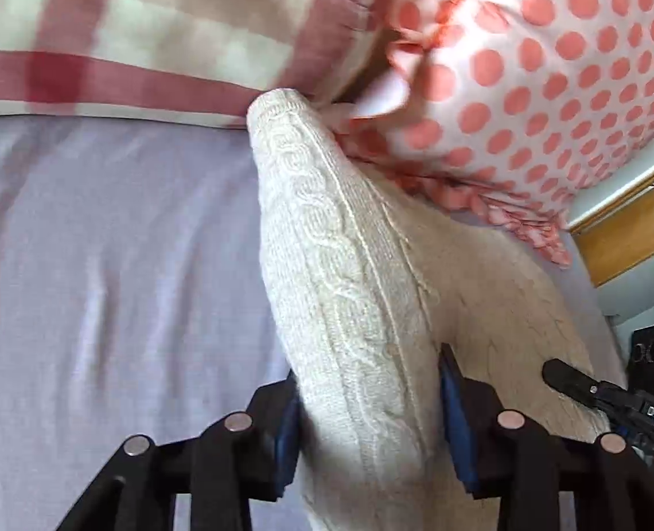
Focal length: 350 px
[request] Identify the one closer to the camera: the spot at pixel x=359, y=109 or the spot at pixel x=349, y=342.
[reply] spot at pixel x=349, y=342
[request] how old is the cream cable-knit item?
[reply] Can't tell its age from a photo.
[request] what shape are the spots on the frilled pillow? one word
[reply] Round
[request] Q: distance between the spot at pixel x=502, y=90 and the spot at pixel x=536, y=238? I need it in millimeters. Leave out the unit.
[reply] 291
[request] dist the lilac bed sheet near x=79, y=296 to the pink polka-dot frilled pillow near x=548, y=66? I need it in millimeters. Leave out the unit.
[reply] 330
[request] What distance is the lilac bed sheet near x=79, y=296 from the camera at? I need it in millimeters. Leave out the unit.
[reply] 120
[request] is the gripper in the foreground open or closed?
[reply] It's open, with its jaws apart on either side of the cream knit.
